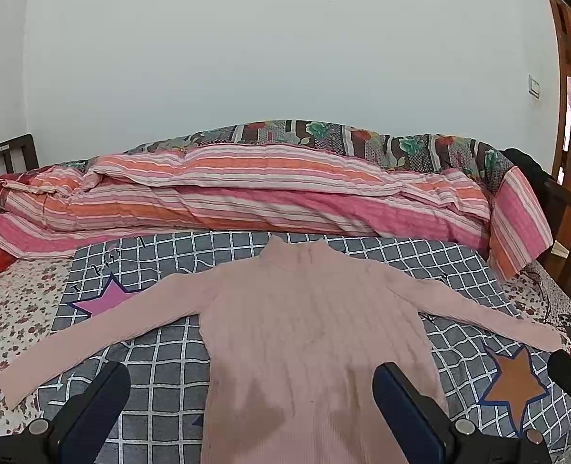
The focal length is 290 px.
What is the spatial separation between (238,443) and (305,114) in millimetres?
850

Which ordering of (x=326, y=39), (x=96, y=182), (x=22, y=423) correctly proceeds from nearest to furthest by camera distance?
(x=22, y=423) < (x=96, y=182) < (x=326, y=39)

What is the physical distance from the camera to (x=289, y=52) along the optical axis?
2.568ft

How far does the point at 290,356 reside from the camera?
14.34 inches

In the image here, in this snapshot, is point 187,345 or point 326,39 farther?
point 326,39

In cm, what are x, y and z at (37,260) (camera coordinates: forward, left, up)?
(57.3, 65.8, -4.5)

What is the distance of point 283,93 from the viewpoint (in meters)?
0.833

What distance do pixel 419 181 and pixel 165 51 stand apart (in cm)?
87.7

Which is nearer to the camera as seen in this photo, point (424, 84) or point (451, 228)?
point (451, 228)

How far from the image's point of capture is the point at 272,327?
420 mm

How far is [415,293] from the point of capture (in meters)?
0.523

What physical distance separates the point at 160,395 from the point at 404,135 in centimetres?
92.6

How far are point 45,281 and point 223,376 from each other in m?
0.498

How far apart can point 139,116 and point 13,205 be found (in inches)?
20.29

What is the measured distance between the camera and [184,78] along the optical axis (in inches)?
32.43

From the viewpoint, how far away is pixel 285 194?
2.216 ft

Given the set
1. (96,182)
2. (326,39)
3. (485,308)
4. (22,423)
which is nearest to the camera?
(22,423)

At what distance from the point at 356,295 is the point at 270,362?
22.3 cm

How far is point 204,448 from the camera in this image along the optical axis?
25.1 centimetres

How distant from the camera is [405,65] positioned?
0.778m

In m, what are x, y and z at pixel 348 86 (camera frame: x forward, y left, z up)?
(0.810, -0.199, 0.451)

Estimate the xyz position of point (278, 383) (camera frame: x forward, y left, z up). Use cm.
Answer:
(32.6, 0.6, -18.5)

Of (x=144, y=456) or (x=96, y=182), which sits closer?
(x=144, y=456)
